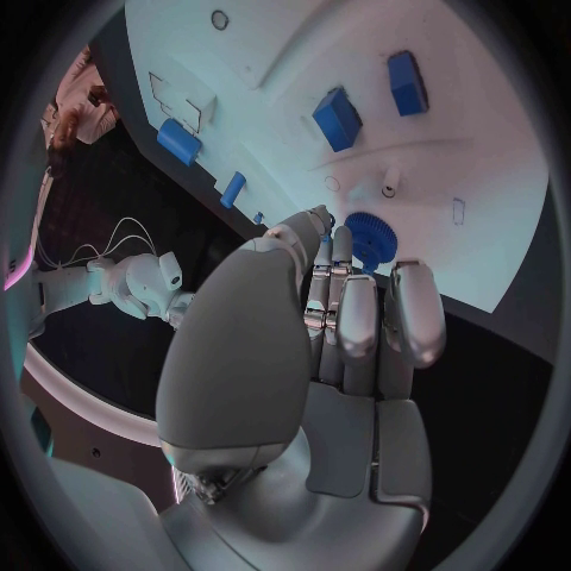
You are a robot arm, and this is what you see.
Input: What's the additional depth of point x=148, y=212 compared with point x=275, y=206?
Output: 0.392 metres.
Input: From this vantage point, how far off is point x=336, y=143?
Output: 0.069 metres.
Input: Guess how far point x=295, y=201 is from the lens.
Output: 0.193 metres.
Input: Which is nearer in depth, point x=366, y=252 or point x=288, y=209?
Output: Point x=366, y=252.
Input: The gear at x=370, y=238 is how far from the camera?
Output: 0.142 metres.
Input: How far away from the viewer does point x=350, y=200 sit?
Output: 0.136 metres.
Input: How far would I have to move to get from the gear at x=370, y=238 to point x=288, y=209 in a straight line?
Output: 0.110 metres.
